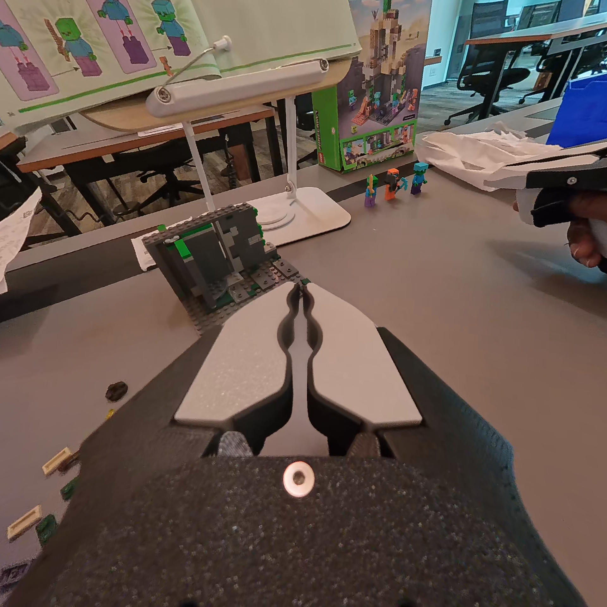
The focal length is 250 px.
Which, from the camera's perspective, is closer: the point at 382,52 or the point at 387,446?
the point at 387,446

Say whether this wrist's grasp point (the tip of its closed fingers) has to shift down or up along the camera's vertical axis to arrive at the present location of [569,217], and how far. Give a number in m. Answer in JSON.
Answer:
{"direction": "up", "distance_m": 0.066}

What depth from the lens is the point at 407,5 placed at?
40.5 cm

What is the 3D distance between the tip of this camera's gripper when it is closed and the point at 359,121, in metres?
0.474

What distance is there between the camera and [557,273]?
25.8cm

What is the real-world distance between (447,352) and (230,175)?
5.723ft

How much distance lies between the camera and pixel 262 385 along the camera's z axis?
72mm

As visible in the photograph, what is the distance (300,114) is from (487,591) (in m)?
2.610

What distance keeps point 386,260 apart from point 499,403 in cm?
17.9

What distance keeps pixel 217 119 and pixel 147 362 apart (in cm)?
152.3

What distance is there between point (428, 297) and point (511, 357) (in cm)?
8.2

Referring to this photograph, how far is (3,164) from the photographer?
1.186 meters

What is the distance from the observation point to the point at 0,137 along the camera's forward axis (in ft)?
3.710

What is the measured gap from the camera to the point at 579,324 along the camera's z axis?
21.5cm

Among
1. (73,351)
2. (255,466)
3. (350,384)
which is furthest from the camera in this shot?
(73,351)

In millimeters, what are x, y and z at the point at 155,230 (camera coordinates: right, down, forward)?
(-236, -116, 407)

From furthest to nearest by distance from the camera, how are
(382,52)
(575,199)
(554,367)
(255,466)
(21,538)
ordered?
(382,52) → (575,199) → (554,367) → (21,538) → (255,466)

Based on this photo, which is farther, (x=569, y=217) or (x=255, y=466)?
(x=569, y=217)

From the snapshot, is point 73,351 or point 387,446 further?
point 73,351

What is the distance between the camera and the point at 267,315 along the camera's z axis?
101 mm

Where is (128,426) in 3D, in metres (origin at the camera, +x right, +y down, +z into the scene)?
(-0.042, 0.029, 0.061)

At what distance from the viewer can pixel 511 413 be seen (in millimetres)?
173

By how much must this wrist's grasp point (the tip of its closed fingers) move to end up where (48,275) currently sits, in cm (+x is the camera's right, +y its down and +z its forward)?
(-35.9, -3.1, 21.7)

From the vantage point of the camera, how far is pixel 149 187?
2.754 m

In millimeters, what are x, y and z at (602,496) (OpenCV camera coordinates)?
(163, 105, 139)

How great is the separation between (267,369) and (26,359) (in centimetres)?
32.0

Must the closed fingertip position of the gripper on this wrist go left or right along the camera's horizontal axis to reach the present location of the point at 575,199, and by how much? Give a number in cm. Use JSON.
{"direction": "right", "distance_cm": 22.8}
